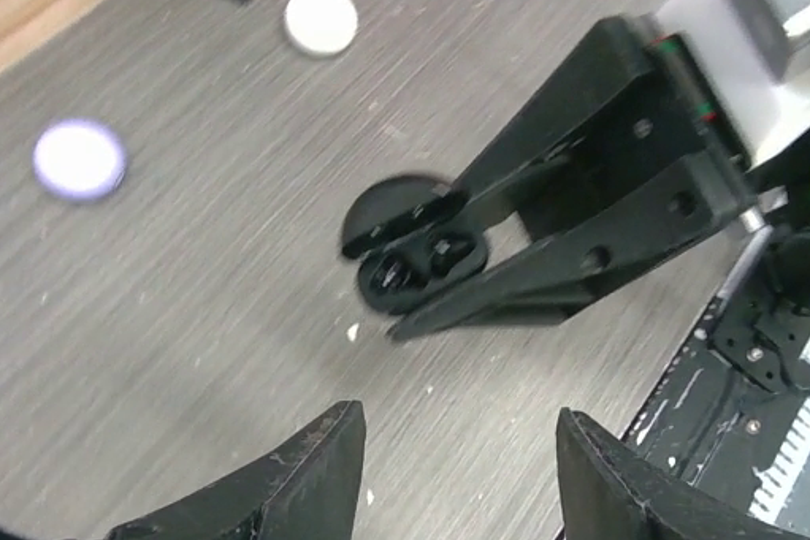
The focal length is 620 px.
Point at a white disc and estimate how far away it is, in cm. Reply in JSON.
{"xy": [319, 18], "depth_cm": 43.9}
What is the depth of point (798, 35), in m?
0.143
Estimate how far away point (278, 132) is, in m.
0.428
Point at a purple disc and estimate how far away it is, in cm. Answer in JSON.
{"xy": [80, 160], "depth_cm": 37.1}
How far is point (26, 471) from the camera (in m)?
0.345
